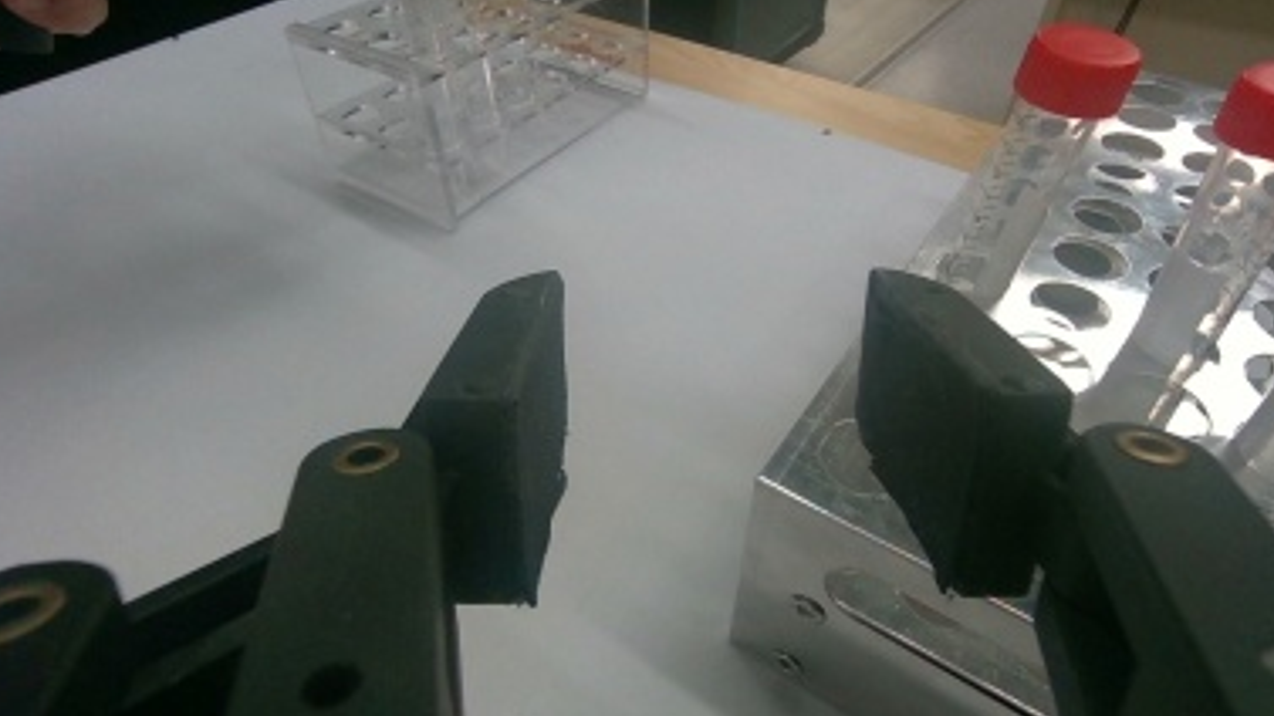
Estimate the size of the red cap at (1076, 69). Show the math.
Actual size ≈ 2.0 cm
Edges: (1027, 48), (1126, 92)
Size in pixels = √((1126 - 1027)² + (92 - 48)²) = 108 px
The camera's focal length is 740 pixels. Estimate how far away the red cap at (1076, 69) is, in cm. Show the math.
Depth = focal length · actual size / size in pixels = 740 · 2.0 / 108 = 13.7 cm
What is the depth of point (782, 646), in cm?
17.8
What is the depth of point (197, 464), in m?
0.232
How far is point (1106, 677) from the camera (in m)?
0.066
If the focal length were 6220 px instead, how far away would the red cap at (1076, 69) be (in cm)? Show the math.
Depth = focal length · actual size / size in pixels = 6220 · 2.0 / 108 = 115.2 cm
